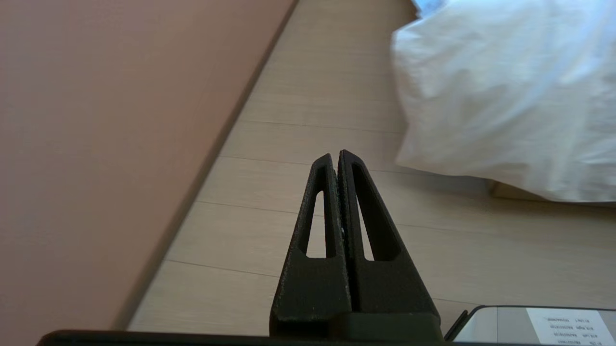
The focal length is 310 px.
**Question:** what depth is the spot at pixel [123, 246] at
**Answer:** Its depth is about 675 millimeters.

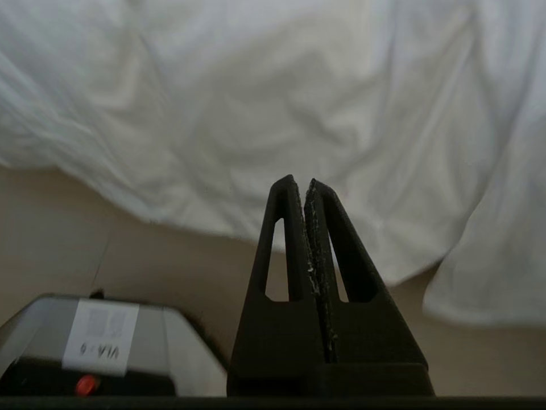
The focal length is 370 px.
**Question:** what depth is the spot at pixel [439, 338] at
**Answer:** Its depth is about 715 millimeters.

